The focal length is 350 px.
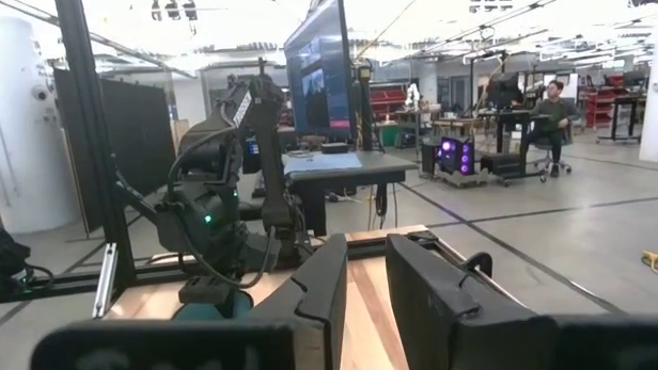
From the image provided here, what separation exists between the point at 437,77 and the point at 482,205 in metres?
2.654

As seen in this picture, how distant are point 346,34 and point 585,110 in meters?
6.578

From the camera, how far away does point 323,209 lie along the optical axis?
46.66 inches

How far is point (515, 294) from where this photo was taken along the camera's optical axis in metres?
2.190

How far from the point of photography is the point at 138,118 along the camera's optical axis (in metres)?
4.256

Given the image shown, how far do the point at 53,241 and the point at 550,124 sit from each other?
595.6cm

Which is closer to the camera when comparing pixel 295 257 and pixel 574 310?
pixel 295 257

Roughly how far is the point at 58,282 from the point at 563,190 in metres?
4.875

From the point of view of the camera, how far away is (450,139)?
4.869 meters

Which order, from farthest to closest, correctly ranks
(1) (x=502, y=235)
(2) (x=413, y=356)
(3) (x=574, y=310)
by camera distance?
(1) (x=502, y=235) > (3) (x=574, y=310) > (2) (x=413, y=356)

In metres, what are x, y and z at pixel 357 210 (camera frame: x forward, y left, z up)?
(3.736, -0.304, -0.276)

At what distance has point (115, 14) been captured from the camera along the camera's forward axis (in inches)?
187.35

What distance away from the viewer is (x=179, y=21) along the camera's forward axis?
4976 millimetres

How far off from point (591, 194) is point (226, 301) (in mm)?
4695

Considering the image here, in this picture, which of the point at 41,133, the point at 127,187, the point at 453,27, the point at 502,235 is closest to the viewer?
the point at 127,187

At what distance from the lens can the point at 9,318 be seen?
69.4cm

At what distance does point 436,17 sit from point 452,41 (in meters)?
0.452

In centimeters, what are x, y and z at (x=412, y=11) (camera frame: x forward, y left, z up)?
(524.8, -127.4, 264.2)

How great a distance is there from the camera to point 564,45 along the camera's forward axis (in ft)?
18.182

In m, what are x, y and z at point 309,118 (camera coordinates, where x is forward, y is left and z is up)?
(1.376, 0.078, 0.261)

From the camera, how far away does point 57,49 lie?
3.752 metres

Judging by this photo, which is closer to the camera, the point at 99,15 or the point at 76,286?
the point at 76,286

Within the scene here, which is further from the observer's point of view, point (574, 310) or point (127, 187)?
point (574, 310)
